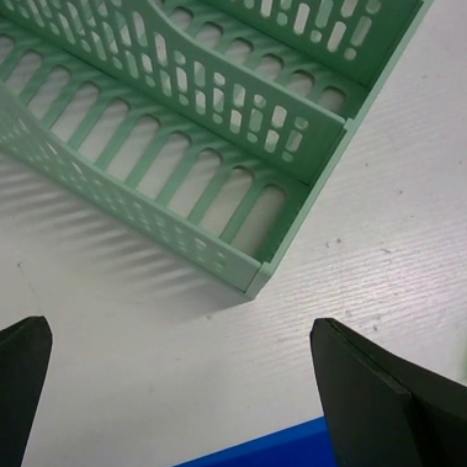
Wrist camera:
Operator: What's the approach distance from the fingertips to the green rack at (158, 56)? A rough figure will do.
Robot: It's 0.18 m.
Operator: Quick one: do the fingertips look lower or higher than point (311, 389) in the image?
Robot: The fingertips are higher in the image.
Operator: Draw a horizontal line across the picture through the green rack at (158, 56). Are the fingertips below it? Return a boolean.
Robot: True.
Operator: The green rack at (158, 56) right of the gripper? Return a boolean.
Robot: False
